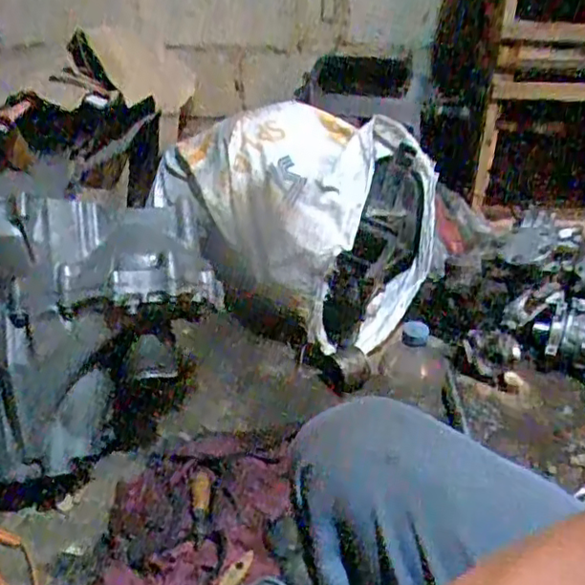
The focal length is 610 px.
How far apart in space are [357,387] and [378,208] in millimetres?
327

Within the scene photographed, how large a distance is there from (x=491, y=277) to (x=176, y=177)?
2.129 feet

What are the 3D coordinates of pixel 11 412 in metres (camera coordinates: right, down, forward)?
(-0.393, 0.168, 0.848)

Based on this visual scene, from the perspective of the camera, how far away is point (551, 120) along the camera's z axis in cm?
122.3

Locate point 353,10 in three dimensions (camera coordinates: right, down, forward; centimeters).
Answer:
(12.8, -59.3, 127.6)

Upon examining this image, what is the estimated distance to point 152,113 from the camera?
1.31 meters

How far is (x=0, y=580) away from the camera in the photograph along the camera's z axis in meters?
0.77

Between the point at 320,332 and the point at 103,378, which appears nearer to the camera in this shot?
the point at 103,378

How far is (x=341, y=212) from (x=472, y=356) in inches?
13.74

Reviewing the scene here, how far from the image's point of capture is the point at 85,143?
1225mm

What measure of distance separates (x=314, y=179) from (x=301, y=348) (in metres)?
0.32

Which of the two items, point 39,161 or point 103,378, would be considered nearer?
point 103,378

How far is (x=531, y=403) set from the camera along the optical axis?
3.413 feet

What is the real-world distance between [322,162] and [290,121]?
0.10 metres

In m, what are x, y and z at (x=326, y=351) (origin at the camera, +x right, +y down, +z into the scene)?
(0.061, 0.106, 1.090)

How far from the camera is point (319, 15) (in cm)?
136.4

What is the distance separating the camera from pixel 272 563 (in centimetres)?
78.6

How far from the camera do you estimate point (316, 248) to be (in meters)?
1.07

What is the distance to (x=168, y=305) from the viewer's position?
81.9 centimetres

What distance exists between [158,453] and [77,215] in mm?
363

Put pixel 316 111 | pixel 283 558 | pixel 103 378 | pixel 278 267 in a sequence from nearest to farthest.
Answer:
pixel 283 558 < pixel 103 378 < pixel 278 267 < pixel 316 111

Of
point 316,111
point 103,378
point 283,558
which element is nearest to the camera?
point 283,558

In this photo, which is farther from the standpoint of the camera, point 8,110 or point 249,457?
point 8,110
